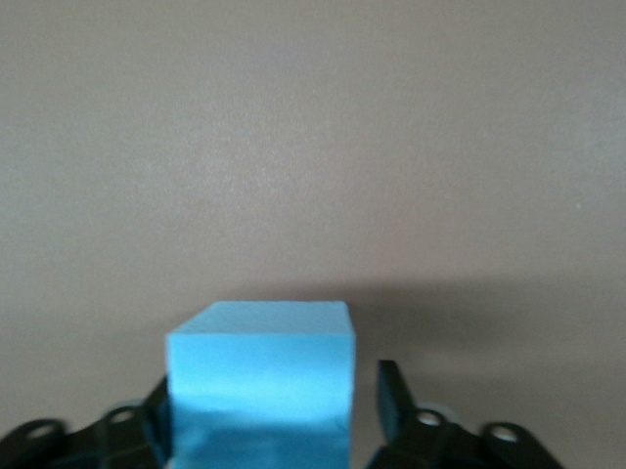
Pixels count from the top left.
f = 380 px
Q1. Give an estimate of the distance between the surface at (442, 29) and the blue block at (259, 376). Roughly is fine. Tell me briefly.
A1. approx 7 inches

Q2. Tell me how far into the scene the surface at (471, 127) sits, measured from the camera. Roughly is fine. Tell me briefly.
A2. Its depth is about 7 inches.

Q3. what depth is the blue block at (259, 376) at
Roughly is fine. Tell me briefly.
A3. I'd estimate 4 inches.

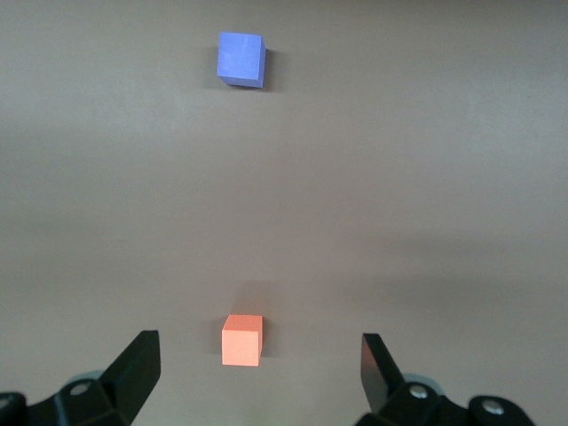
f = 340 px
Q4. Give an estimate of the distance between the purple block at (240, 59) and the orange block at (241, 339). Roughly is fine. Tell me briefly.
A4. approx 17 inches

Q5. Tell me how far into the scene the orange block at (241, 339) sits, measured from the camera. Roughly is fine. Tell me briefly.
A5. Its depth is about 22 inches.

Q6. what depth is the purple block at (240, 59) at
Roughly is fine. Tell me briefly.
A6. I'd estimate 19 inches.

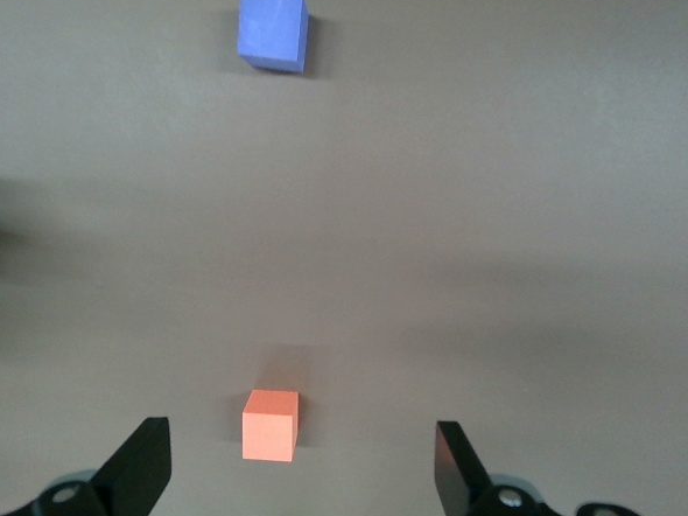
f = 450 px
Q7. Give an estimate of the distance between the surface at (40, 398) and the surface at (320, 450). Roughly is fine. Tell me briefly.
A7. approx 15 inches

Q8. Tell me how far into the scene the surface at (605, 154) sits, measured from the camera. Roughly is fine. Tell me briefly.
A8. Its depth is about 20 inches.

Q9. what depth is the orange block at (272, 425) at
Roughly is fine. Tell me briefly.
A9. I'd estimate 21 inches.

